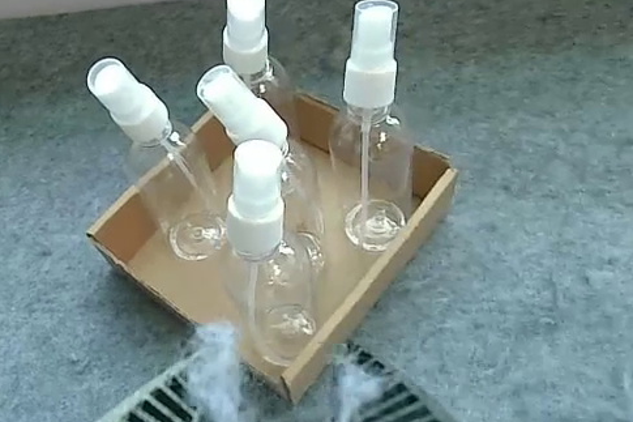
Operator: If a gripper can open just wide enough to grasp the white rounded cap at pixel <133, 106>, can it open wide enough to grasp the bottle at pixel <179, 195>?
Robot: no
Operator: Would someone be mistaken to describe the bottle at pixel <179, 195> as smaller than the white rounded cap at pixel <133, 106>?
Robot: yes
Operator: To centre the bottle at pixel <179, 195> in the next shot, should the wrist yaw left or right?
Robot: left
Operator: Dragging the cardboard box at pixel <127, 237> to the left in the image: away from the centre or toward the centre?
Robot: away from the centre
